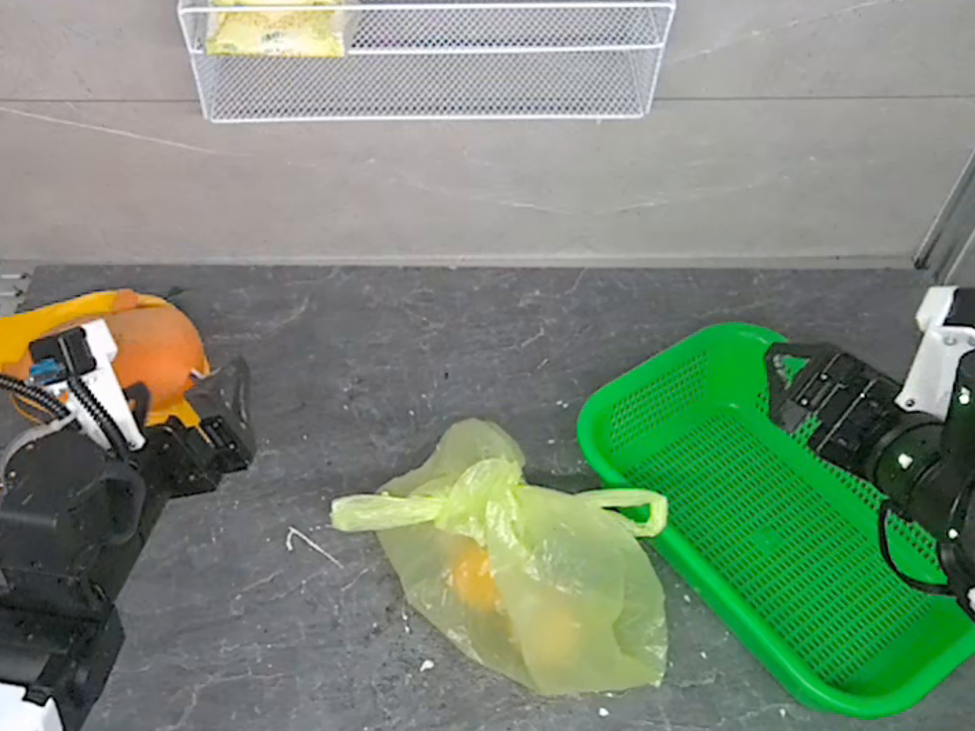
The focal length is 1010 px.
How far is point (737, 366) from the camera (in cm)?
104.4
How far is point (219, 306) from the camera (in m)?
1.198
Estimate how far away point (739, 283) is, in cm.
121.8
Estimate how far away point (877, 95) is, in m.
1.084
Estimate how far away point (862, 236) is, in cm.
124.5
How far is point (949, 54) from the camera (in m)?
1.057
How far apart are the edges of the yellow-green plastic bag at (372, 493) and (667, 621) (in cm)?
28.5
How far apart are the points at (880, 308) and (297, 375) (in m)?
0.696
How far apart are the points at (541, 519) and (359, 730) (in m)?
0.256
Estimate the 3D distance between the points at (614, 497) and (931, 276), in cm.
67.4
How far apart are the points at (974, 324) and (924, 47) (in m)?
0.538
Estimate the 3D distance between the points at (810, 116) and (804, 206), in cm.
13.7
